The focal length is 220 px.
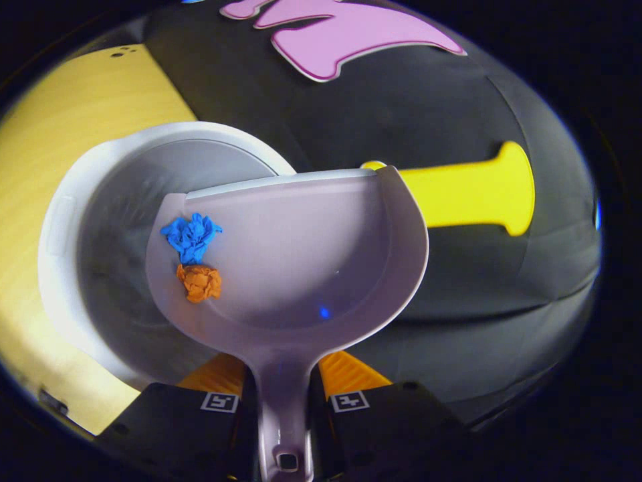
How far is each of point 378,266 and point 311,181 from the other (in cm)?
9.3

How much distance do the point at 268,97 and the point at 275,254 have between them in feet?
1.387

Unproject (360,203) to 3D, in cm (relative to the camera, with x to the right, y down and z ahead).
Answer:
(3.4, -3.5, 17.3)

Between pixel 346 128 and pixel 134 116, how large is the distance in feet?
1.425

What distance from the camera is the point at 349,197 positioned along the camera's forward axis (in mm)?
171

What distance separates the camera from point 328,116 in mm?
369

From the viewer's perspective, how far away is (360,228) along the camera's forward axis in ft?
0.564

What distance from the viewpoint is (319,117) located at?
37.3 centimetres

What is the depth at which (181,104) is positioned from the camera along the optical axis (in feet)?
1.100

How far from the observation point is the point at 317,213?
0.168 m

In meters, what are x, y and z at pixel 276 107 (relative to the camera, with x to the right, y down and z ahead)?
(-0.079, -0.329, 0.373)

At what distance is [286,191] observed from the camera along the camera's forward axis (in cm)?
16.4

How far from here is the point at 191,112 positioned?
0.377 metres

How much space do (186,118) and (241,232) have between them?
455 mm

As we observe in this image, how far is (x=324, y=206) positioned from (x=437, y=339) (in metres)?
0.472

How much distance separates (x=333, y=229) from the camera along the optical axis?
0.169 metres

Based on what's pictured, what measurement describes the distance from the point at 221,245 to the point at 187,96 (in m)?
0.535

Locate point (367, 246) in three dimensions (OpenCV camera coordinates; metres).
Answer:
(0.038, 0.004, 0.169)
